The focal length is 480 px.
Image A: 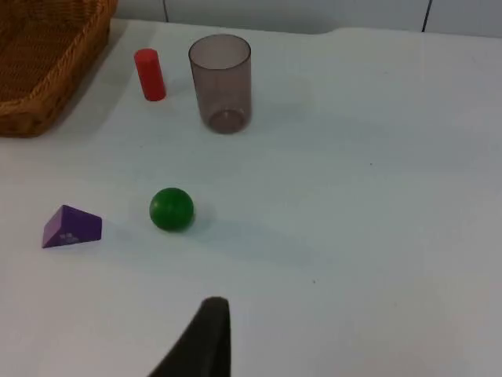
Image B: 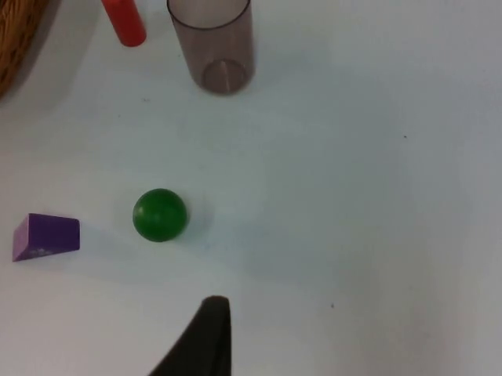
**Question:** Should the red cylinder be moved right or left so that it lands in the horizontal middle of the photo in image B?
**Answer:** right

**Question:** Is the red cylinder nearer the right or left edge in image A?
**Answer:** left

